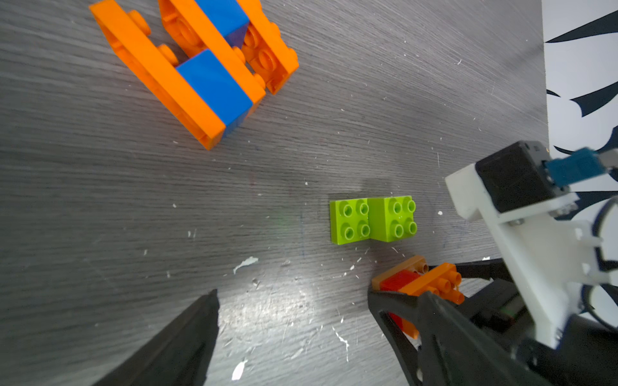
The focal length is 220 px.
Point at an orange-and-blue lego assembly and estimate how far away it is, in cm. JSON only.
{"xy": [209, 90], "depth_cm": 10.6}
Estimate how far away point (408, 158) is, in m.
0.223
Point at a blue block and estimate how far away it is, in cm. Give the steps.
Pixel: (202, 71)
Opposite edges: (203, 99), (232, 78)
Size in the image = sqrt((232 - 203)^2 + (99 - 78)^2) = 36 px
True size ≈ 1.8 cm
Distance = focal length * true size / size in the image = 220 * 1.8 / 36 = 11.0 cm
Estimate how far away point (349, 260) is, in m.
0.180
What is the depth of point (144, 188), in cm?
11.6
